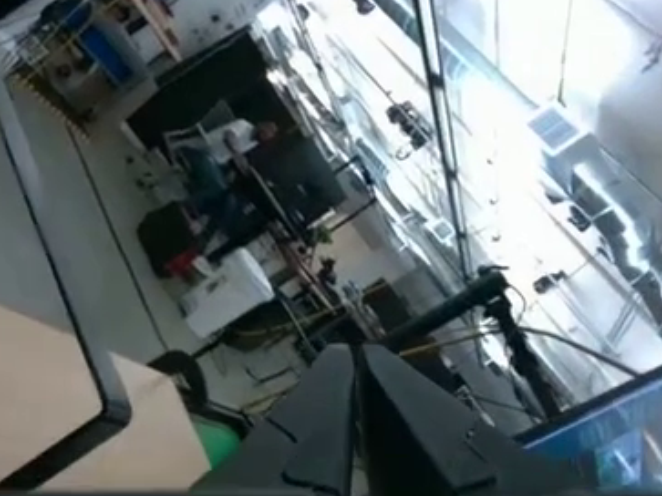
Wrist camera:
[request] the spot at pixel (141,75) further than 300 centimetres from cam
Write 1 for yes and 0 for no.
[reply] 1
[request] What is the true 3D distance from the spot at pixel (141,75) to the spot at pixel (374,170)? Round it. Use a full sentence.
[reply] As the crow flies, the spot at pixel (141,75) to the spot at pixel (374,170) is 205 centimetres.
[request] Which is the more distant of the spot at pixel (571,104) and the spot at pixel (19,241)? Use a full sentence.
[reply] Between the spot at pixel (19,241) and the spot at pixel (571,104), the one that lies farther from the camera is the spot at pixel (571,104).
